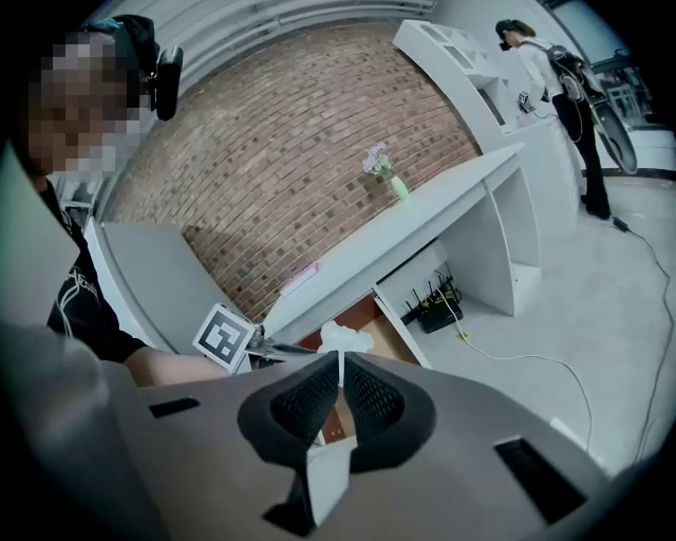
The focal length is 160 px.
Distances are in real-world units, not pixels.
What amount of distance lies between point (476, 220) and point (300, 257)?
0.96m

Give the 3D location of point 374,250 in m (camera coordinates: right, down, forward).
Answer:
(0.089, -0.047, 0.408)

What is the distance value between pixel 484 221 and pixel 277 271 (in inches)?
44.64

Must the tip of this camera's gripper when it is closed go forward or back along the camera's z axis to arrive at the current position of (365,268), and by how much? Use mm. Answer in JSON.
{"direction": "forward", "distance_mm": 293}

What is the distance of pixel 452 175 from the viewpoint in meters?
0.64

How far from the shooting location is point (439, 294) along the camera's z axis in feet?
3.42

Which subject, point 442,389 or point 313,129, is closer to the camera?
point 442,389

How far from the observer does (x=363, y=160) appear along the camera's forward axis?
91.1 centimetres

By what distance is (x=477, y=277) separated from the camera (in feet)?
2.50

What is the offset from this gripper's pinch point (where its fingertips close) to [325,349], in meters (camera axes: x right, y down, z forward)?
(-0.018, 0.085, 0.153)

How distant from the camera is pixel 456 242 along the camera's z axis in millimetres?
777

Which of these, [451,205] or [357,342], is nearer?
[357,342]

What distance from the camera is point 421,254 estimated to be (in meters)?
0.93

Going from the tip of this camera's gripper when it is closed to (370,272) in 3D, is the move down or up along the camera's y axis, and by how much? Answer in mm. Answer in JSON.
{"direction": "up", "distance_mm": 46}

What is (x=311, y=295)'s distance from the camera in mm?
435

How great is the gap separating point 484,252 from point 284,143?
1.28 metres

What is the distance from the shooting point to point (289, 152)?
846 millimetres

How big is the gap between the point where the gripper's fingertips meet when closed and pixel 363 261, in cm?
29.1

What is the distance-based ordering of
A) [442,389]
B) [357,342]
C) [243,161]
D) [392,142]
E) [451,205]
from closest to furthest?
[442,389]
[357,342]
[451,205]
[243,161]
[392,142]

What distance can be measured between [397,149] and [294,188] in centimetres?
75.8

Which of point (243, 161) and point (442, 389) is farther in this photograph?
point (243, 161)

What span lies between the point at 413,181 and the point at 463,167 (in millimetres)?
373

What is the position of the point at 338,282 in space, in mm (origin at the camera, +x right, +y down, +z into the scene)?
(-4, 31, 374)

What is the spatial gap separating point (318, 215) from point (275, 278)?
49.2cm

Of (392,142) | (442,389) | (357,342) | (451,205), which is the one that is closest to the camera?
(442,389)

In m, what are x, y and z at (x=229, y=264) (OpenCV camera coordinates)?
(-0.733, -0.030, 0.941)

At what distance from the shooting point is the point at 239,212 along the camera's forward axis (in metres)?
0.89
